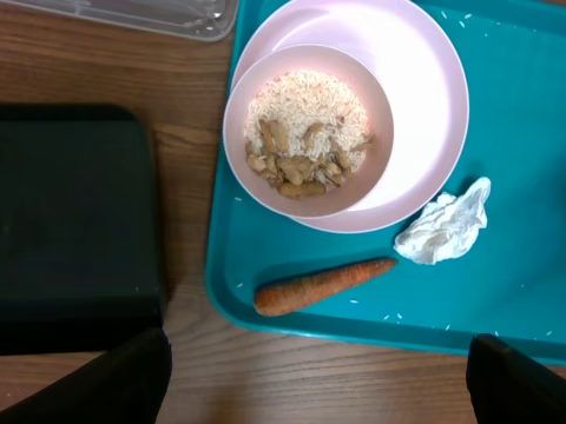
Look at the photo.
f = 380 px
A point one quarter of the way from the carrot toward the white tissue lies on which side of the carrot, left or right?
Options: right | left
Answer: right
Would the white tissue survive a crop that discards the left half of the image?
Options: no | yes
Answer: yes
